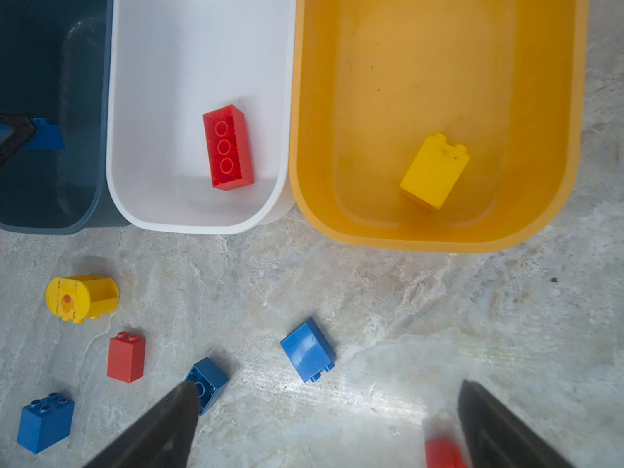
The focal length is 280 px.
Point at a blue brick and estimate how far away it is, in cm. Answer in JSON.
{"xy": [47, 416], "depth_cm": 30.4}
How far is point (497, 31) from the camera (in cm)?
21.0
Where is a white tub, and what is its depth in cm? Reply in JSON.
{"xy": [201, 46], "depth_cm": 28.0}
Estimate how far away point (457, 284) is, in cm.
22.1
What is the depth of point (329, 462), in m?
0.247
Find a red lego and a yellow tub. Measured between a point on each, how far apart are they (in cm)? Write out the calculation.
Red lego: pixel (223, 122), depth ≈ 24.8 cm
Yellow tub: pixel (417, 63), depth ≈ 22.7 cm
Offset in the image plane ≈ 16.9 cm
Depth offset = 24.8 - 22.7 = 2.1 cm
Straight-line distance = sqrt(offset in the image plane^2 + depth offset^2) = sqrt(16.9^2 + 2.1^2) = 17.0 cm
